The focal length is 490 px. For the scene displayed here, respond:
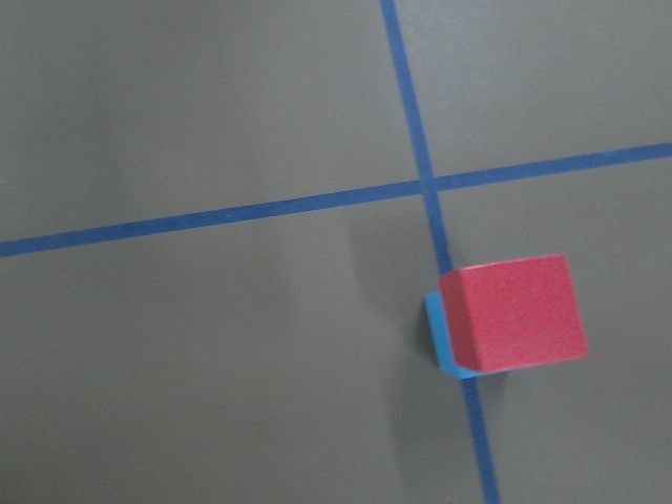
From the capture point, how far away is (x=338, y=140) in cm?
33.2

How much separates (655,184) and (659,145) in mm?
28

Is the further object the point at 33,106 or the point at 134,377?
the point at 33,106

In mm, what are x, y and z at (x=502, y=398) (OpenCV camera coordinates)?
(106, 92, 310)

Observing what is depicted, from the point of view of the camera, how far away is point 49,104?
1.098 ft

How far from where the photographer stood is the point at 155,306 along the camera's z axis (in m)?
0.318

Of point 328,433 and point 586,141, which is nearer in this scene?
point 328,433

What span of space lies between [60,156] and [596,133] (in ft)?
1.199

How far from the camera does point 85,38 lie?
0.341 m

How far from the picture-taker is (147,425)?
30.9 cm

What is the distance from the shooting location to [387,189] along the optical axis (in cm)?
32.8

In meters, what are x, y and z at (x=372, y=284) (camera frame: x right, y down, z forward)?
(0.024, 0.020, 0.320)

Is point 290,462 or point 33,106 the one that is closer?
point 290,462

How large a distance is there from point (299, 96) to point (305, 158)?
0.044 m

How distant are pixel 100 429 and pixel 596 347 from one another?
1.057 ft

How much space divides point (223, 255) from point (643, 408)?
0.944 feet

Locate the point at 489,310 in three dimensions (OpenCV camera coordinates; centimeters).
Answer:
(7.3, 2.7, 23.0)

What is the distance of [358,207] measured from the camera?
0.326 meters

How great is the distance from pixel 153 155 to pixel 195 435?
0.610ft

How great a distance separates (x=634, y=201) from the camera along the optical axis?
0.326 metres

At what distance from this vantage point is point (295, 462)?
1.003ft
